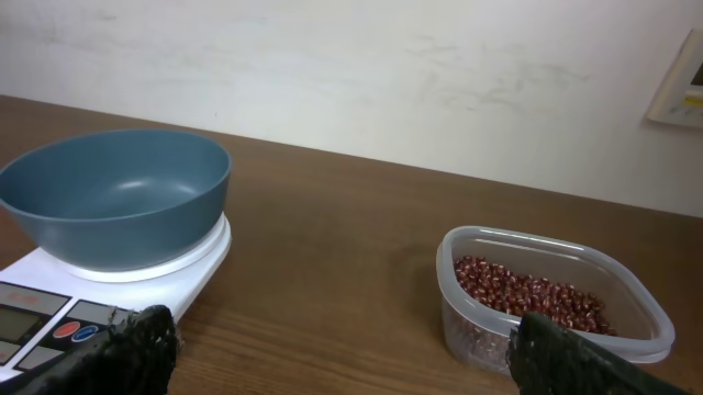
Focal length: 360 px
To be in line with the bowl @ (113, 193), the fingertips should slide 23.8cm to the left.
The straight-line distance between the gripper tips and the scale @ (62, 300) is 28.5cm.
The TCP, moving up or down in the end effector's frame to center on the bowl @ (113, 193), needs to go 7.4cm down.
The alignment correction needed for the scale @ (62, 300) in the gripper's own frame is 22.0cm to the left and 11.3cm down.
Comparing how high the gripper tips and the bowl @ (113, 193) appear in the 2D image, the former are lower.
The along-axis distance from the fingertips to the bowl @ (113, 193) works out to 25.2cm.
